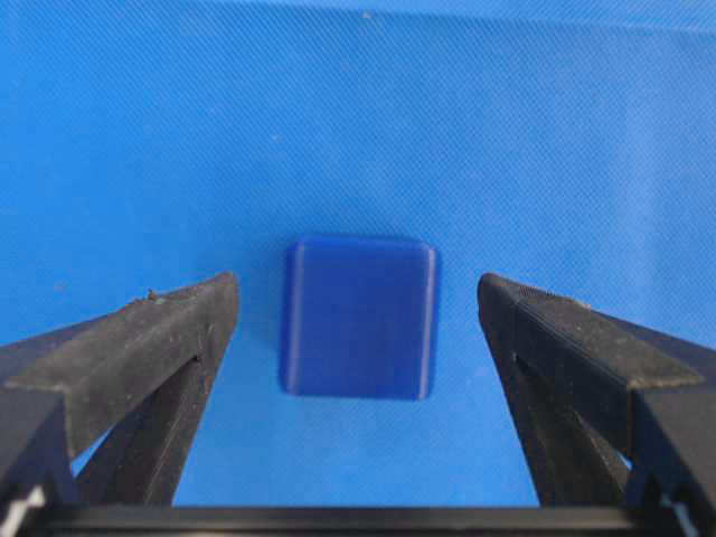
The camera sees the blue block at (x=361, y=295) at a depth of 17.5 cm.
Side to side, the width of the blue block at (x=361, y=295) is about 3.8 cm.
